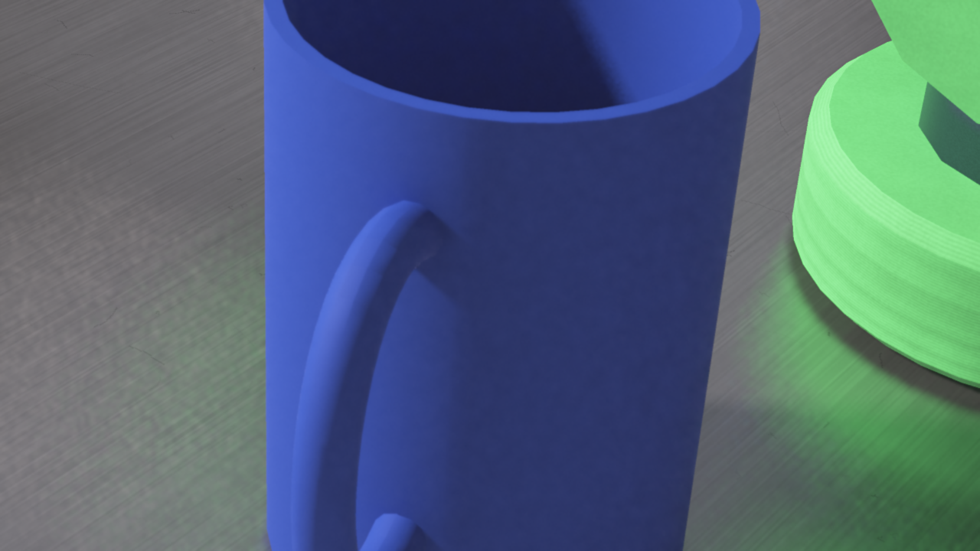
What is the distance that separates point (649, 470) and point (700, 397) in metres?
0.018

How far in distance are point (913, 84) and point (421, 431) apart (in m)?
0.193

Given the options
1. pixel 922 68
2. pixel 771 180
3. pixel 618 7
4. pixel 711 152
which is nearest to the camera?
pixel 711 152

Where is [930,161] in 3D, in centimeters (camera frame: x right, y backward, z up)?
(9.7, -45.0, 2.5)

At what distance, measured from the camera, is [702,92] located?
1.020 ft

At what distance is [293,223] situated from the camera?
13.08 inches

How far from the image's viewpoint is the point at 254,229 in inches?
18.69

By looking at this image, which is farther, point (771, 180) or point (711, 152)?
point (771, 180)

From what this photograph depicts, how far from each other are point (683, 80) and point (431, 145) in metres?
0.075

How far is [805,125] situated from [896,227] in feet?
0.332

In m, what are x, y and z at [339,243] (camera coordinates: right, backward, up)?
(-0.024, -0.323, 0.005)

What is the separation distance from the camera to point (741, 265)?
47.4 cm

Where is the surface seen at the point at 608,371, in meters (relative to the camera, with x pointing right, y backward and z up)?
(0.019, -0.332, -0.016)

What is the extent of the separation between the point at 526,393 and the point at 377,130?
0.170 feet

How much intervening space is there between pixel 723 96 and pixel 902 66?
0.181 meters

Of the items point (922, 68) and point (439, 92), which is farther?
point (922, 68)

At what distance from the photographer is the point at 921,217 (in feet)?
1.412

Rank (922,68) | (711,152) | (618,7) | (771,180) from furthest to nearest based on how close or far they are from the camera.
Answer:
1. (771,180)
2. (922,68)
3. (618,7)
4. (711,152)

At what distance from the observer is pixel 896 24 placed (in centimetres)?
41.6

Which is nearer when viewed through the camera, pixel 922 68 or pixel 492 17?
pixel 492 17

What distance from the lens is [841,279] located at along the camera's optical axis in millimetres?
452

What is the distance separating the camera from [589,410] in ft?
1.099

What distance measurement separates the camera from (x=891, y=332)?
443 millimetres
